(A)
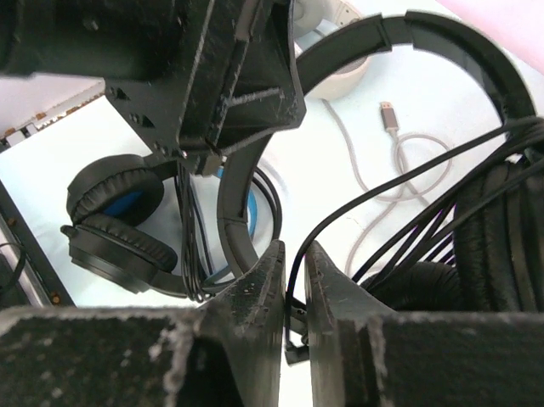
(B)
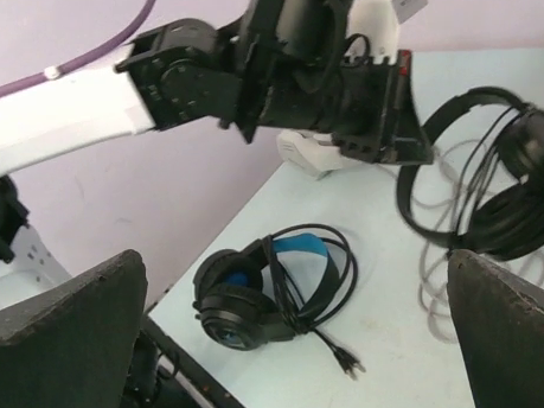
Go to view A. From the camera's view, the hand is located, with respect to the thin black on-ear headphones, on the left.
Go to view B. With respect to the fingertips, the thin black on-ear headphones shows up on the right side of the frame.
